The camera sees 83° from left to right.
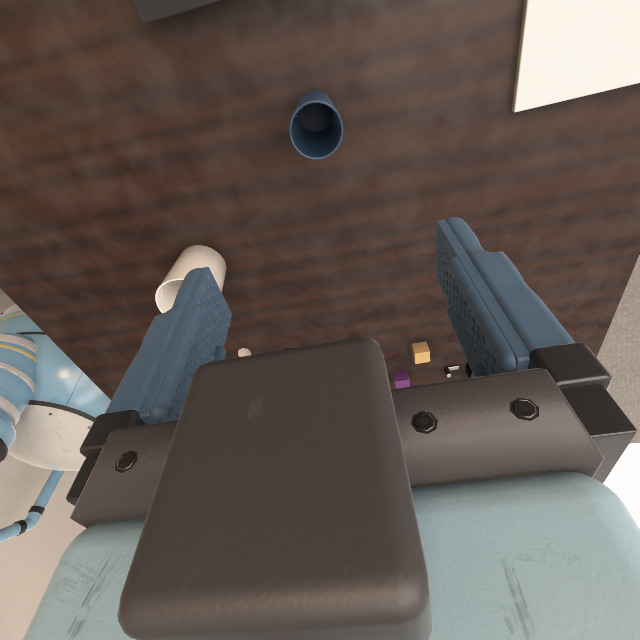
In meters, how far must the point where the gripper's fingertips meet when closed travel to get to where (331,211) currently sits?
0.361

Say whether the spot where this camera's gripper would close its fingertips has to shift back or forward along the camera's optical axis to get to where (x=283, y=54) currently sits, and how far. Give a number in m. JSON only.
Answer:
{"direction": "forward", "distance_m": 0.223}

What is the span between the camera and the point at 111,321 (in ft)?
2.013

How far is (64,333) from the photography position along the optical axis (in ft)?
2.063

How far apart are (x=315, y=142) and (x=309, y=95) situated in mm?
44

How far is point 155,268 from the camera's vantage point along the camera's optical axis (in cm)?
54.7

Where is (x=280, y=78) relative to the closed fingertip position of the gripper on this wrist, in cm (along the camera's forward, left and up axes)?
(23.6, 4.5, 24.3)

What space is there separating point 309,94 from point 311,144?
0.156ft

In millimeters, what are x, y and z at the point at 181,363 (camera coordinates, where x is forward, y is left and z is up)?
(113, 44, -14)

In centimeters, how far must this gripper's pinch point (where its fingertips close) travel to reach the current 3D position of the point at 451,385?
9.5

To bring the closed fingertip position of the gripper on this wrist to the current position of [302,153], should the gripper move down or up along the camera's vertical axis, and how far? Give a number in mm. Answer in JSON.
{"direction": "up", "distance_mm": 145}

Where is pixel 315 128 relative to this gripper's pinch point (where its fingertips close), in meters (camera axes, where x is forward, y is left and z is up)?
(0.261, 0.007, 0.202)

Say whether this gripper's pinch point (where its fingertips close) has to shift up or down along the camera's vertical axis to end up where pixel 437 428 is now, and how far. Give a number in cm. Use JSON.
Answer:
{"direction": "down", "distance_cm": 4.1}

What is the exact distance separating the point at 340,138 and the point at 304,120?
8.9 centimetres

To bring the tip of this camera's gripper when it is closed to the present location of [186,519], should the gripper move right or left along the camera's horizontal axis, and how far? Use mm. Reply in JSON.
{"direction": "left", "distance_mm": 17}

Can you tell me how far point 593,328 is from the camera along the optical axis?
0.650 metres

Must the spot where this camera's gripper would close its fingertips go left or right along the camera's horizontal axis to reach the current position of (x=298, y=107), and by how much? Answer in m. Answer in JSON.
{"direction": "left", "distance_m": 0.022}

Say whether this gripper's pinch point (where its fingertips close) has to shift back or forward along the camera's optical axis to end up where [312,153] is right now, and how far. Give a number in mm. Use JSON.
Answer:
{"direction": "forward", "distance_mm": 213}

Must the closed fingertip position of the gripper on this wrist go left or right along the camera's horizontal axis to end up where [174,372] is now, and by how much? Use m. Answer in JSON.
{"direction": "left", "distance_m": 0.046}

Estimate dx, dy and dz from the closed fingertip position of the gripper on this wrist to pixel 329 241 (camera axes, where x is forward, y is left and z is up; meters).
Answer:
(0.367, -0.012, 0.093)
